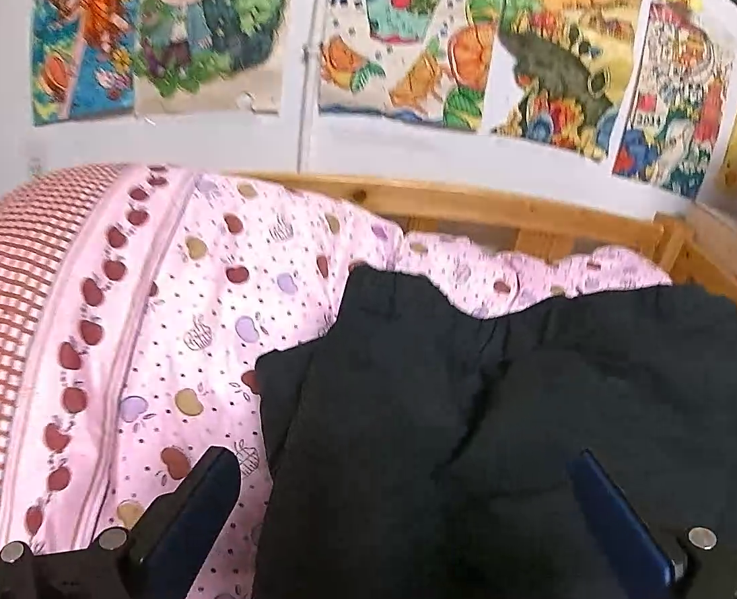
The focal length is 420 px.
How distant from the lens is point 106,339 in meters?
0.231

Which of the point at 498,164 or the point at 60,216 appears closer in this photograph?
the point at 60,216

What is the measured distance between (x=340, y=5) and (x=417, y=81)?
17.4 centimetres

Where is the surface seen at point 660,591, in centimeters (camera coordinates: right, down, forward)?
(5.6, 5.6, 5.1)

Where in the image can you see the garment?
[548, 438]

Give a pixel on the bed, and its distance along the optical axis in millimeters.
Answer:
[178,337], 271 millimeters

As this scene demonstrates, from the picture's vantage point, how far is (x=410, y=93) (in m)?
0.595

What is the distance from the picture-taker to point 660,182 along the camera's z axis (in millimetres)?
679

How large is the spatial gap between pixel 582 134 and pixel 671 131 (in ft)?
0.711

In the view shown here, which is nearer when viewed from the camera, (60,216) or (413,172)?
(60,216)

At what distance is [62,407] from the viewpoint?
7.38 inches

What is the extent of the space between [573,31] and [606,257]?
390 mm

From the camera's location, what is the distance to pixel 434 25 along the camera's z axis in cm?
53.1

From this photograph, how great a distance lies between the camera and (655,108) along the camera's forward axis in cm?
59.1

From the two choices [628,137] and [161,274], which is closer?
[161,274]

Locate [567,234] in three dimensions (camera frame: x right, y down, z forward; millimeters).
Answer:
(344, -119, 668)

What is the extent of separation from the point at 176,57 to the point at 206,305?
1.589ft

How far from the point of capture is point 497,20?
52.4cm

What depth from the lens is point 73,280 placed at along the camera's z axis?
0.231 metres
